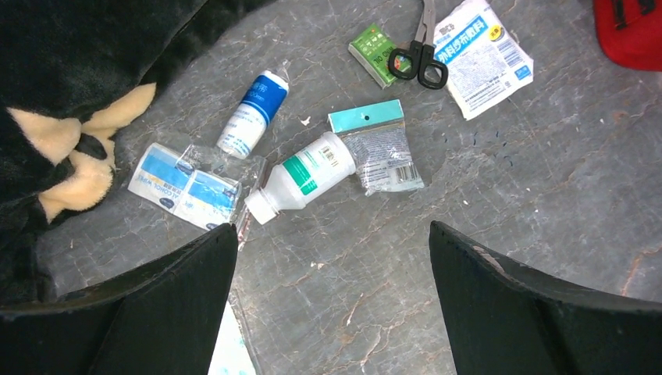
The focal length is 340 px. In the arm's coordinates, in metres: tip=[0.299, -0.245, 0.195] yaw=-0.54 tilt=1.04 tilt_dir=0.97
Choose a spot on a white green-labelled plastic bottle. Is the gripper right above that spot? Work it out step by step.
White green-labelled plastic bottle: at (318, 167)
Going straight down, the gripper lands at: (315, 237)
Gap right in the picture ≈ 0.000 m
Gap up in the picture ≈ 0.058 m
Picture right, in the arm's axes = (cos(yaw), sin(yaw)) = (cos(-0.54), sin(-0.54)) = (0.858, -0.514)
Picture up, in the arm's axes = (-sin(yaw), cos(yaw)) = (0.514, 0.858)
Move = gap right × picture right + gap up × picture up = 0.000 × (0.858, -0.514) + 0.058 × (0.514, 0.858) = (0.030, 0.050) m
Goal = tip + move = (0.299, -0.245) + (0.030, 0.050) = (0.329, -0.195) m
Length of the move = √(0.030² + 0.050²) = 0.058 m
Lined up (within 0.02 m)? 0.058 ≥ 0.02, so no
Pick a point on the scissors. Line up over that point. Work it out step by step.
Scissors: at (419, 54)
Going straight down, the gripper lands at: (315, 237)
Gap right in the picture ≈ 0.102 m
Gap up in the picture ≈ 0.179 m
Picture right, in the arm's axes = (cos(yaw), sin(yaw)) = (cos(-0.54), sin(-0.54)) = (0.858, -0.514)
Picture up, in the arm's axes = (-sin(yaw), cos(yaw)) = (0.514, 0.858)
Move = gap right × picture right + gap up × picture up = 0.102 × (0.858, -0.514) + 0.179 × (0.514, 0.858) = (0.180, 0.101) m
Goal = tip + move = (0.299, -0.245) + (0.180, 0.101) = (0.479, -0.144) m
Length of the move = √(0.180² + 0.101²) = 0.206 m
Already lined up (within 0.02 m)? 0.206 ≥ 0.02, so no
